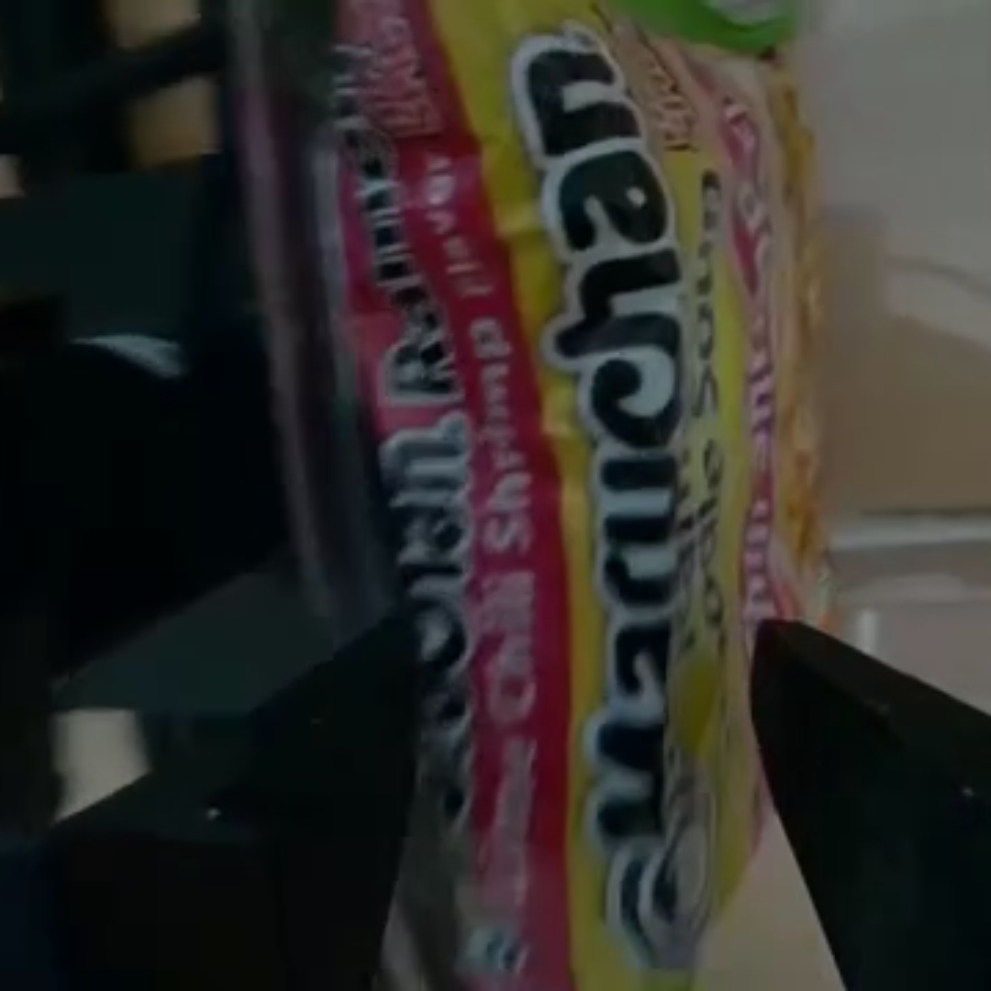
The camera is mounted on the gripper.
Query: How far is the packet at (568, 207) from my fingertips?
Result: around 0.053 m
